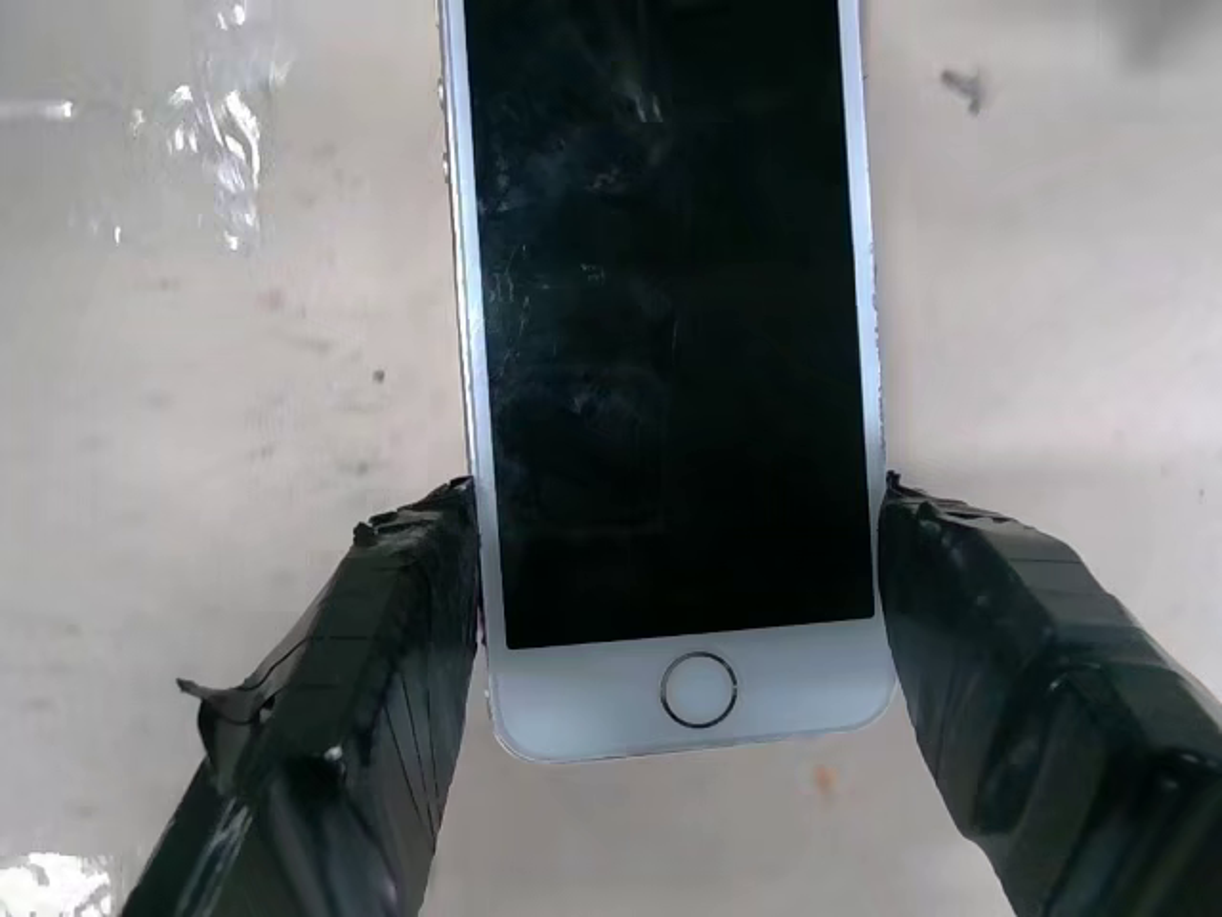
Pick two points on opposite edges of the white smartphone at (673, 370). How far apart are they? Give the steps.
Real size: about 5.2 cm
Edges: (467, 383), (877, 359)
Apparent size = sqrt((877 - 467)^2 + (383 - 359)^2) = 411 px
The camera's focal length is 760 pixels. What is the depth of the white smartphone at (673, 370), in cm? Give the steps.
Distance = focal length * real size / apparent size = 760 * 5.2 / 411 = 9.6 cm
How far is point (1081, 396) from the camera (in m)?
0.121
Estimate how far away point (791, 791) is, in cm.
11.7
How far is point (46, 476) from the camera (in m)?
0.110
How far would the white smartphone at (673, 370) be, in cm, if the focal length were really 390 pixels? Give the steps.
Distance = focal length * real size / apparent size = 390 * 5.2 / 411 = 4.9 cm
